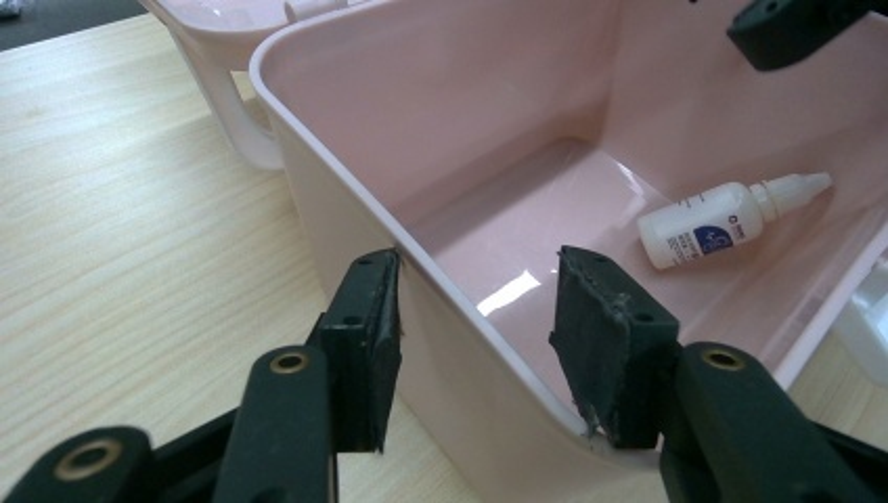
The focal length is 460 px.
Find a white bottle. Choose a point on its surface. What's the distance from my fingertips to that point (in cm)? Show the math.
Where the fingertips would meet: pixel (482, 282), depth ≈ 11.4 cm
White bottle: pixel (713, 221), depth ≈ 22.4 cm
Forward = object depth - fingertip depth = 22.4 - 11.4 = 11.0 cm
Right of the fingertips ≈ 12.4 cm
Down from the fingertips ≈ -2.3 cm
Straight-line distance = sqrt(forward^2 + right^2 + down^2) = sqrt(11.0^2 + 12.4^2 + (-2.3)^2) = 16.7 cm
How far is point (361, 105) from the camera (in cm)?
19.5
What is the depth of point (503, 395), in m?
0.090
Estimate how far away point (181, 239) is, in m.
0.243
